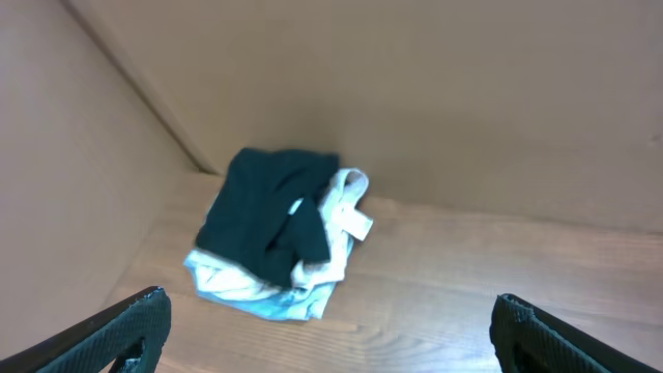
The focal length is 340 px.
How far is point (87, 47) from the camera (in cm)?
52.4
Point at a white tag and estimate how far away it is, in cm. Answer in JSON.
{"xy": [355, 223], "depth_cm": 57.1}
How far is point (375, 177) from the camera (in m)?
0.623
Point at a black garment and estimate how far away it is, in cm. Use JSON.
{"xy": [261, 237], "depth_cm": 48.3}
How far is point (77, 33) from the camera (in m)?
0.507
